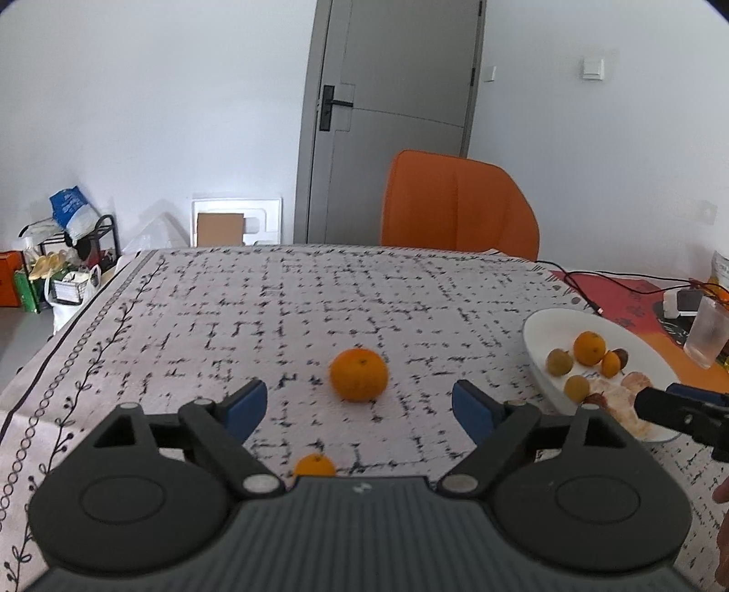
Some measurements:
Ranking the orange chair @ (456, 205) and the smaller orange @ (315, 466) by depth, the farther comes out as the orange chair.
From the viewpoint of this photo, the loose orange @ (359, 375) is 23.4 cm away.
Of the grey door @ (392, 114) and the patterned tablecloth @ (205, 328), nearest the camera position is the patterned tablecloth.
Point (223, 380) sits 23.9 cm from the camera.
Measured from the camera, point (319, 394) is 25.0 cm away.
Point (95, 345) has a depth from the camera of 24.6 cm.
